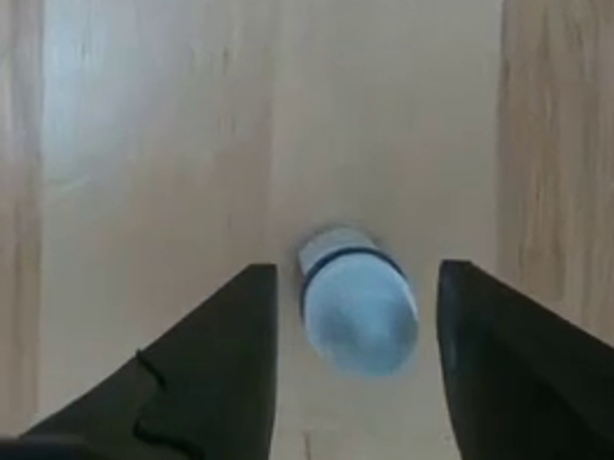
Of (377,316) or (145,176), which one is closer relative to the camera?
(377,316)

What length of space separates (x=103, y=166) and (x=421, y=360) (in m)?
0.073

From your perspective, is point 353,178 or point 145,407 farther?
point 353,178

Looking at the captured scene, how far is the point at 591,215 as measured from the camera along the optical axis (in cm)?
15.1

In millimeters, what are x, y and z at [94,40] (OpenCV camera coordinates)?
(-40, -36, 140)

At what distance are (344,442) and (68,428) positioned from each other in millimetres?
100

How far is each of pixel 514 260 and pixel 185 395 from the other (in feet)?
0.323

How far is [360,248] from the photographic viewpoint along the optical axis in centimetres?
13.2

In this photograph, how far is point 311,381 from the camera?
6.04 inches

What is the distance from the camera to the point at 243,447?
3.10 inches

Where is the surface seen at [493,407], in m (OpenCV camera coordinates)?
(0.021, 0.020, 0.086)

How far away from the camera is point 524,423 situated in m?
0.078

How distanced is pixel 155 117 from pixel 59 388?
57 mm

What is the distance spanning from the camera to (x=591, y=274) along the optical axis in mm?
153

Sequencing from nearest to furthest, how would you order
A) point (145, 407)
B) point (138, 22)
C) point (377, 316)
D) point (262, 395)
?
point (145, 407), point (262, 395), point (377, 316), point (138, 22)

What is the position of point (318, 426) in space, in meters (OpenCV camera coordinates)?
(0.002, 0.039, 0.155)

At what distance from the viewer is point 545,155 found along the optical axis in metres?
0.149

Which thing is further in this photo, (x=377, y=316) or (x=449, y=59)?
(x=449, y=59)

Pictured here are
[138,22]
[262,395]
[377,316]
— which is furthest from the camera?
[138,22]

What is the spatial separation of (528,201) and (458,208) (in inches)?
0.55

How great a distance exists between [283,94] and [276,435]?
0.068 m

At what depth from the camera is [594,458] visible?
64 millimetres

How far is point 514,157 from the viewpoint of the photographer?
148 mm
